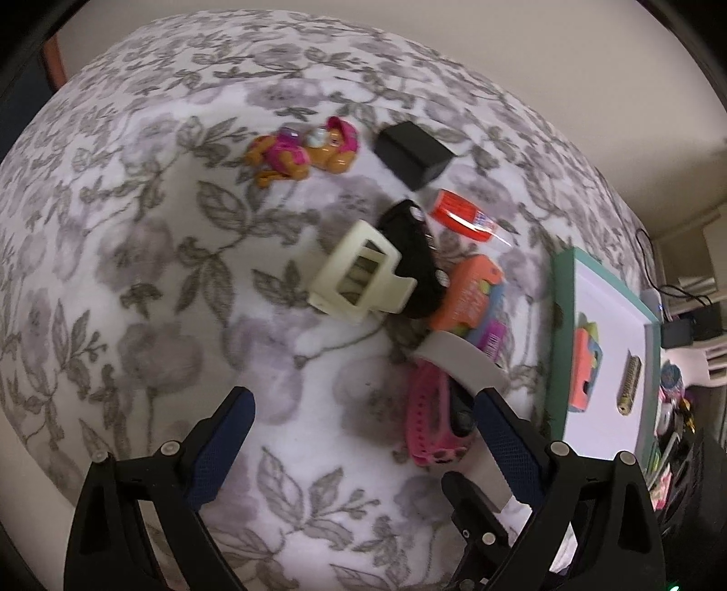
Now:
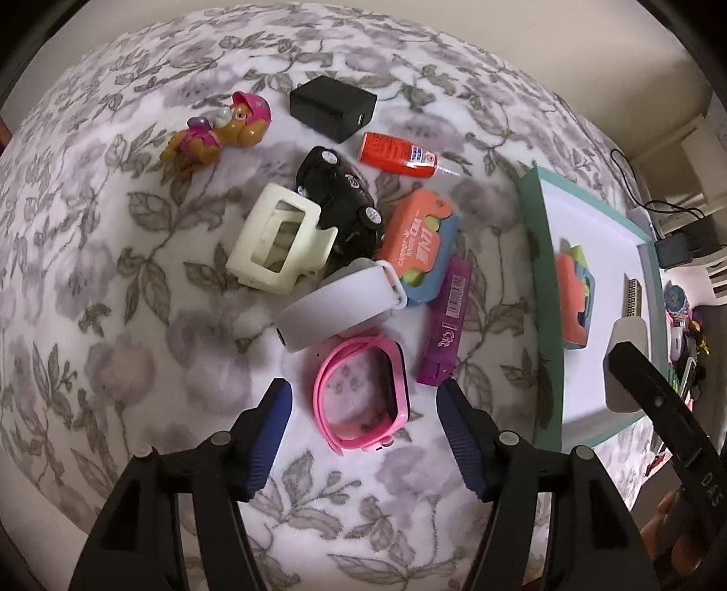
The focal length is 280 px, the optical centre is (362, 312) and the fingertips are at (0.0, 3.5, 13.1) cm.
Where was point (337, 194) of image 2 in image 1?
[415, 248]
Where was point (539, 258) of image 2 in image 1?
[561, 329]
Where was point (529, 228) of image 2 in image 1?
[556, 301]
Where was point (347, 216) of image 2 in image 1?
[420, 271]
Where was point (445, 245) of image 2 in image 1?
[491, 308]
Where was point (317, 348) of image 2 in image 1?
[370, 379]
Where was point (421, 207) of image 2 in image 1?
[479, 271]
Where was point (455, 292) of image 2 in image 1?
[489, 348]
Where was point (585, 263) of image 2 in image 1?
[597, 338]
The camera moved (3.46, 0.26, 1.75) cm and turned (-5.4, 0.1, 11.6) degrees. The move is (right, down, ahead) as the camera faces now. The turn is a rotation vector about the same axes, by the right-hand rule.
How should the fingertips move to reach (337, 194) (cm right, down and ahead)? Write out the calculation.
In image 1: (415, 248)
Lens distortion: small
Without the rotation = (415, 248) rotated by (5.4, -0.1, -11.6) degrees = (399, 210)
Parallax in x = 399 - 337 = 62 px
Pixels from centre = 399 - 362 = 37 px
Depth = (focal length * move right - pixels from centre * move ahead) / parallax = (280 * 3.46 - 37 * 1.75) / 62 = (968.8 - 64.75) / 62 = 904.05 / 62 = 14.6 cm
Right of the camera: about -1.4 cm
Down from the camera: about -6.6 cm
From the fingertips = (right, down, depth) - fingertips = (-1.4, -6.6, 14.6) - (0.0, 3.5, 13.1) = (-1.4, -10.1, 1.5) cm
Between the fingers? no
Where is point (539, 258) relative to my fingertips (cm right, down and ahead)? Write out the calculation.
In image 1: (561, 329)
Lens distortion: too large to triangulate
Depth by eye: about 17.9 cm
Right of the camera: about 13.5 cm
Down from the camera: about -4.1 cm
From the fingertips = (right, down, depth) - fingertips = (13.5, -4.1, 17.9) - (0.0, 3.5, 13.1) = (13.5, -7.6, 4.8) cm
Between the fingers? no
